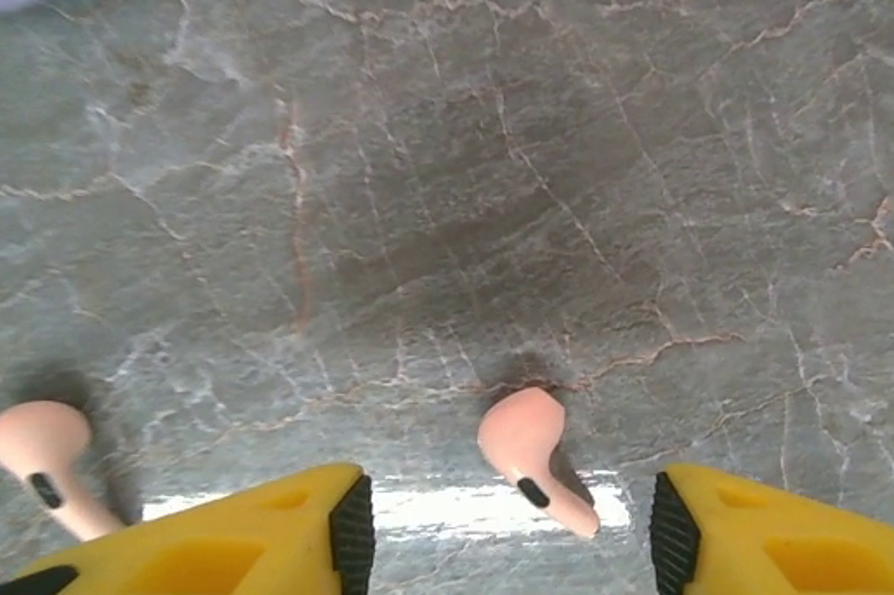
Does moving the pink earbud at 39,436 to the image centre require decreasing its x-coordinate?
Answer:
no
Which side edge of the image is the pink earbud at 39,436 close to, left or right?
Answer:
left
